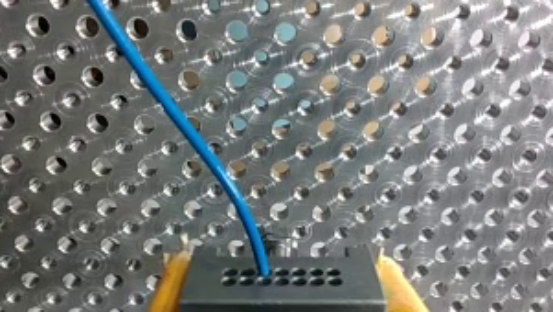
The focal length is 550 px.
In the real scene, the point at <502, 296> and the connector located at <283, 307> are separated by 21.2 centimeters, point to point.
The connector located at <283, 307> appears at a camera distance of 10.3 centimeters.
From where the picture was taken, the point at <65, 261> is about 26.7 centimeters away.
The point at <552, 224> is at a depth of 26.4 centimeters.
The range from the camera to the point at <90, 191> is 25.5 centimeters.
In the real scene, the point at <65, 261> and the point at <232, 120> are separated by 10.9 centimeters, point to point.
The point at <232, 120> is at a depth of 24.5 centimeters.
Straight-line distance, the point at <364, 186> to the point at <90, 191>: 12.7 centimeters.
